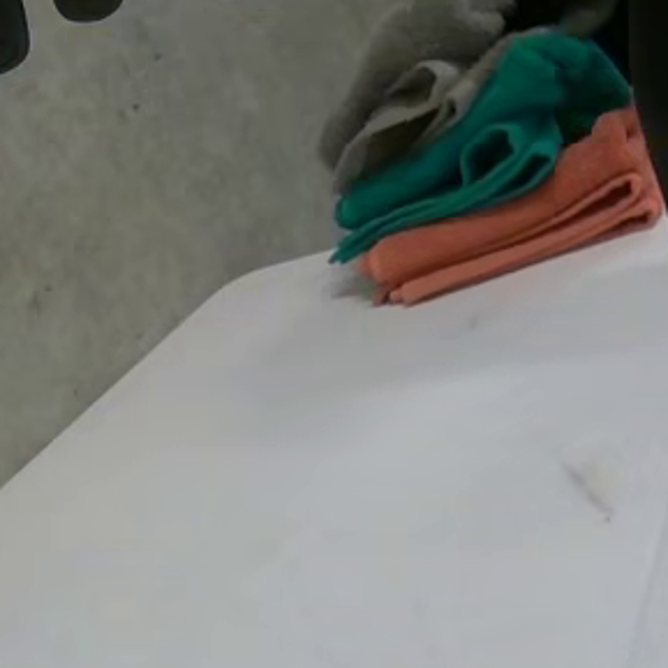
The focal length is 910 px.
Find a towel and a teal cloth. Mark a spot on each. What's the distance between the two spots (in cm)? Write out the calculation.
Towel: at (451, 17), depth ~ 60.3 cm
Teal cloth: at (553, 84), depth ~ 57.9 cm
Offset in the image plane ~ 7.9 cm
Depth offset = 60.3 - 57.9 = 2.4 cm
Total distance = sqrt(offset in the image plane**2 + depth offset**2) = sqrt(7.9**2 + 2.4**2) = 8.3 cm
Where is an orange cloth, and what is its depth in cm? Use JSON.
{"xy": [599, 195], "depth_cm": 58.6}
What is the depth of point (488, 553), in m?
0.376
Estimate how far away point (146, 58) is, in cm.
95.9
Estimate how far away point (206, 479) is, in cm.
56.7
